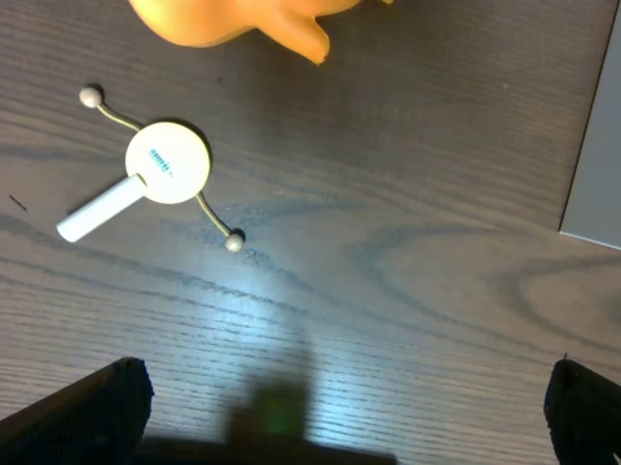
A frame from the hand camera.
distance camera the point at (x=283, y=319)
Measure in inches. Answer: roughly 12 inches
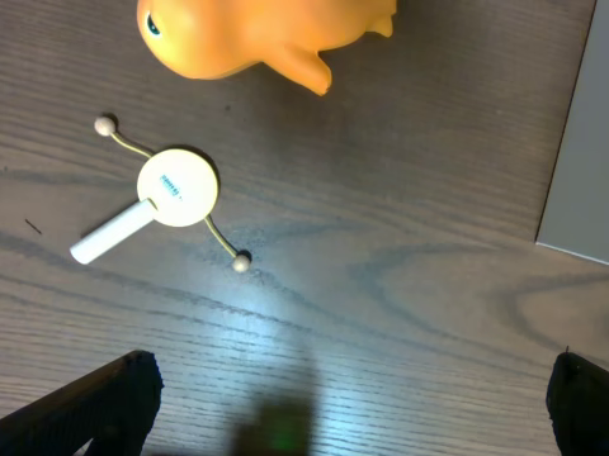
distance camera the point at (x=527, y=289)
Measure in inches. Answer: roughly 12 inches
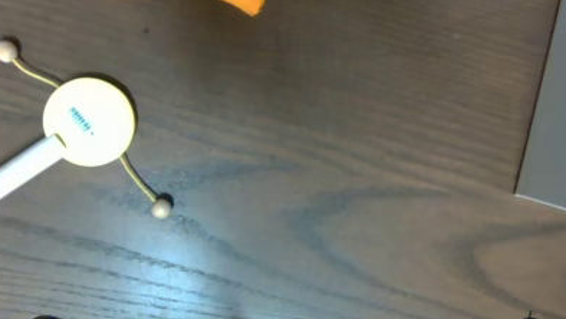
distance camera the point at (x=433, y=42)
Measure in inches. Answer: roughly 12 inches
